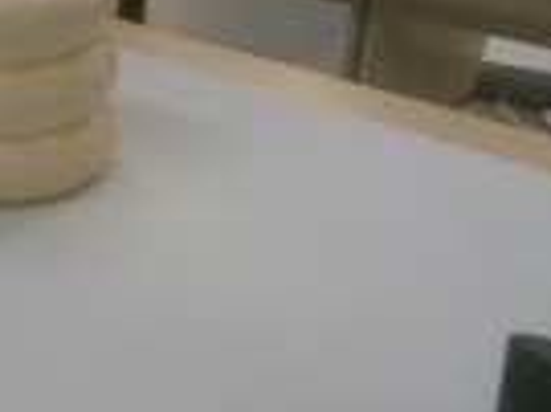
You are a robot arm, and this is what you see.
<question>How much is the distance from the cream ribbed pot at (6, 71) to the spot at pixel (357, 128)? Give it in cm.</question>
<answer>20.7 centimetres</answer>
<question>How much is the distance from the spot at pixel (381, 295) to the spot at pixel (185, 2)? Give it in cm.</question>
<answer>236.0 centimetres</answer>
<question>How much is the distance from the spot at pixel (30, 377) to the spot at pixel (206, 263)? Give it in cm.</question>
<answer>10.0 centimetres</answer>
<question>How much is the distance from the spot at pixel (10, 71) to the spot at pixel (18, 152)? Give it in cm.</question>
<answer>3.7 centimetres</answer>
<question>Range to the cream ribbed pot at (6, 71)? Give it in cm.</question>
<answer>36.5 centimetres</answer>
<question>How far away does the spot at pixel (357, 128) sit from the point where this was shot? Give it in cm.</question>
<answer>50.4 centimetres</answer>
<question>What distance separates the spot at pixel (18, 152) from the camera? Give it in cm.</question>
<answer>38.2 centimetres</answer>
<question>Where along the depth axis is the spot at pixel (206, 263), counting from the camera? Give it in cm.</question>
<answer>36.8 centimetres</answer>
